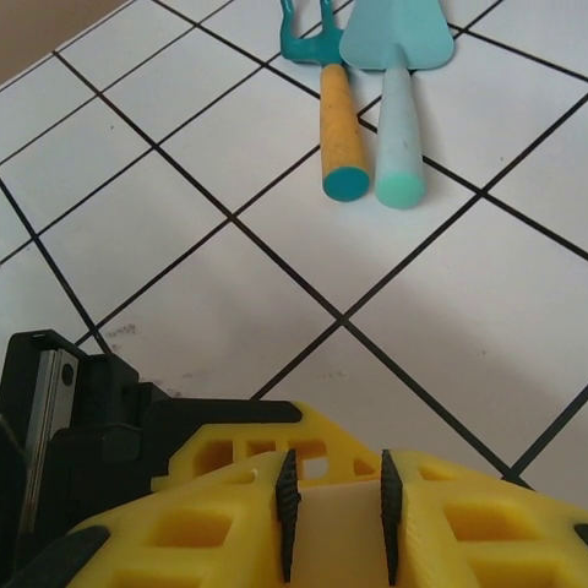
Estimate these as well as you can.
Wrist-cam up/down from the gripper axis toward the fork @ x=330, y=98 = up
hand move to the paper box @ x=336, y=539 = 0.1 centimetres to the left; 1.5 centimetres down; 0.2 centimetres back
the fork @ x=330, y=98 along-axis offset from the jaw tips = 24.4 centimetres
